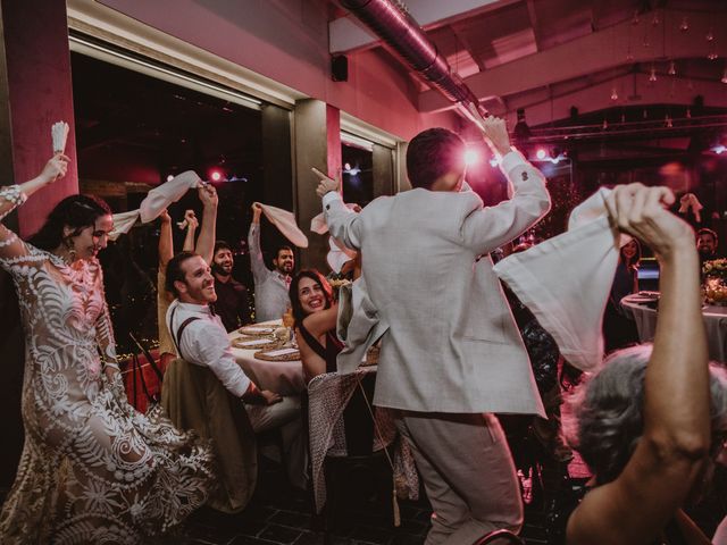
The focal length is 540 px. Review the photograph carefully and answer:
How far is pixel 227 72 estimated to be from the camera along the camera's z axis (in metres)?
5.11

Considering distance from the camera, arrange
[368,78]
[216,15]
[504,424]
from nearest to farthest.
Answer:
[504,424] → [216,15] → [368,78]

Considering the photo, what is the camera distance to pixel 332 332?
3.02 m

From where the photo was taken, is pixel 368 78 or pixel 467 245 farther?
pixel 368 78

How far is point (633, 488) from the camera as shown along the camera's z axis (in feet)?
2.77

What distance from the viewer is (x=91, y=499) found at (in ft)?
7.22

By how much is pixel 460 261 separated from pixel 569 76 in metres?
8.69

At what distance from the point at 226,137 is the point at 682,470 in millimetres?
6501

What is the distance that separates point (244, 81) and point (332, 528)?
14.1 feet

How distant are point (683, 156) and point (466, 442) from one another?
15208 mm

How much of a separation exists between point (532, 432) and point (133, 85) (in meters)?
4.20

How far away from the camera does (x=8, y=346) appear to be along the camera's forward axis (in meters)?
2.77

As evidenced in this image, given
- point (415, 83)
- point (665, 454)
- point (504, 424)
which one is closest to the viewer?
point (665, 454)

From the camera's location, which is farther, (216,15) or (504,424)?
(216,15)

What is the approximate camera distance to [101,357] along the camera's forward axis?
2.53m

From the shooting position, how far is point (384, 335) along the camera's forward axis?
186 centimetres

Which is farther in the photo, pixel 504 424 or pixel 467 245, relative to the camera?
pixel 504 424

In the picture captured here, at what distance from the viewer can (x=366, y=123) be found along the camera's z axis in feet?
25.0

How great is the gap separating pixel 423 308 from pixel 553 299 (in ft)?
2.52

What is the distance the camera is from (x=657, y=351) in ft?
2.52

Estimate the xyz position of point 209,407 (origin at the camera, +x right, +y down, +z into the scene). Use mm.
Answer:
(-807, 706, 2805)

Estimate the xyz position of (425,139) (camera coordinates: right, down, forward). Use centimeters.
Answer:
(21, -45, 181)

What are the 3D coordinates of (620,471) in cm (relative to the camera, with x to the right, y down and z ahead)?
(48, 37, 100)
